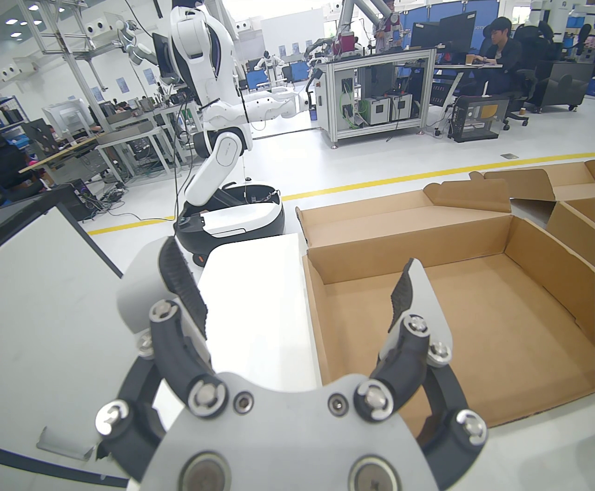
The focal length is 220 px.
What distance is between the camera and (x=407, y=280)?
10.4cm

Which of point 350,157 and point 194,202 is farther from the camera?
point 350,157

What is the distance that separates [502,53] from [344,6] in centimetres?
180.1

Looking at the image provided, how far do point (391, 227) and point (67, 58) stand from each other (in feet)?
13.993

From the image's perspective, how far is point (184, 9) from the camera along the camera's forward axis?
82.4 cm

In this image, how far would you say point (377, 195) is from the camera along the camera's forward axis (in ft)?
6.174

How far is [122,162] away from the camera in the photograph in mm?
3392

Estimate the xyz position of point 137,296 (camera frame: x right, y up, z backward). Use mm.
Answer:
(-58, -18, -82)

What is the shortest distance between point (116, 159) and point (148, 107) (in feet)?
3.107

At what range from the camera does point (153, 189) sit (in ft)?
9.455

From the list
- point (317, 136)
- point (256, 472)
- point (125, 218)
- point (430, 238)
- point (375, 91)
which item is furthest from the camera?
point (317, 136)

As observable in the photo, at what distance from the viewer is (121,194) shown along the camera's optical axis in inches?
117.57

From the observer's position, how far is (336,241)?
13.31 inches

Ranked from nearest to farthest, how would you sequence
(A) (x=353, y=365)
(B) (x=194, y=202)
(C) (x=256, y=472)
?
1. (C) (x=256, y=472)
2. (A) (x=353, y=365)
3. (B) (x=194, y=202)

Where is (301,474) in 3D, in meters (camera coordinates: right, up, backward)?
(0.003, -0.049, -0.045)

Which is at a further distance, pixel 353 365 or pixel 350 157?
pixel 350 157

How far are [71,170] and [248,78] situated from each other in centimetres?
367.6

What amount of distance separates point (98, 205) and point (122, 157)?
951 mm

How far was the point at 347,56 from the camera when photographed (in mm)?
2394

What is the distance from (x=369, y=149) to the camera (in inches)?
103.72

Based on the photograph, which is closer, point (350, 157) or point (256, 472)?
point (256, 472)

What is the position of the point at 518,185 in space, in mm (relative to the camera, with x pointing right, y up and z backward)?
(422, 117, -382)

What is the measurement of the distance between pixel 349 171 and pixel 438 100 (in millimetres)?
1650
